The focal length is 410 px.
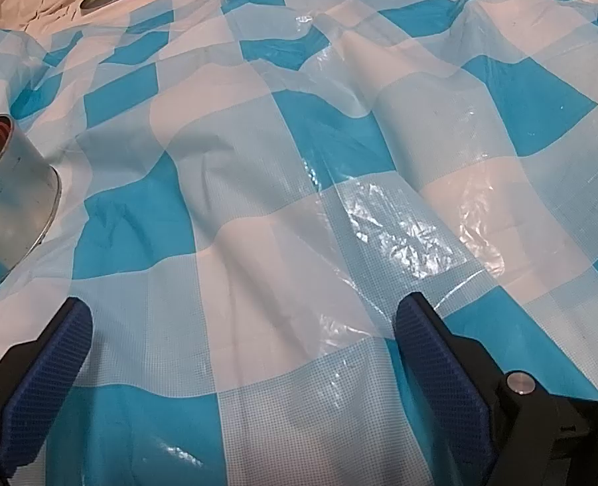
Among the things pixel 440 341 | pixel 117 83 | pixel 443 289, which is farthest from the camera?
pixel 117 83

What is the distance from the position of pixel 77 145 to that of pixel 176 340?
0.15 metres

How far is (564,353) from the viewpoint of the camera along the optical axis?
0.10m

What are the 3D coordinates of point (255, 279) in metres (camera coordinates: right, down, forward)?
(-0.014, 0.012, 0.131)

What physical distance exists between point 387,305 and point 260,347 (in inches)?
1.56

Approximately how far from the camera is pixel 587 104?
0.468ft

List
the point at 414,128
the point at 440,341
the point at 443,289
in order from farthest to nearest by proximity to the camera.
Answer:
the point at 414,128, the point at 443,289, the point at 440,341

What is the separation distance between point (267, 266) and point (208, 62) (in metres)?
0.14

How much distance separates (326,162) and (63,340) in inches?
4.04

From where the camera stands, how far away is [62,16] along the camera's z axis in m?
0.53

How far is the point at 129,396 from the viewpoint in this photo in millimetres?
117

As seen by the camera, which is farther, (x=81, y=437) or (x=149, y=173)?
(x=149, y=173)

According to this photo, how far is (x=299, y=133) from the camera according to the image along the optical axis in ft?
0.48

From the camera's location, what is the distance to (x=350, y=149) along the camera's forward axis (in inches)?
5.91

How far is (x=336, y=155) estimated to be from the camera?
145mm

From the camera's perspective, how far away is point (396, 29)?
219 millimetres

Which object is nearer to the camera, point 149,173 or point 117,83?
point 149,173

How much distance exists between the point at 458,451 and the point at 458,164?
0.333ft

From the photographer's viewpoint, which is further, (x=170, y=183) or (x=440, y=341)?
(x=170, y=183)

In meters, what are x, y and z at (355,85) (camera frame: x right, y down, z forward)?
(0.028, -0.074, 0.183)

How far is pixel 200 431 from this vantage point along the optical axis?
0.11 m

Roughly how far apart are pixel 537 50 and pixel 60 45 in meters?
0.47

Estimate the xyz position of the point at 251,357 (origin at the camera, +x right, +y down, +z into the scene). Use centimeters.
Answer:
(-1.4, 3.5, 12.0)
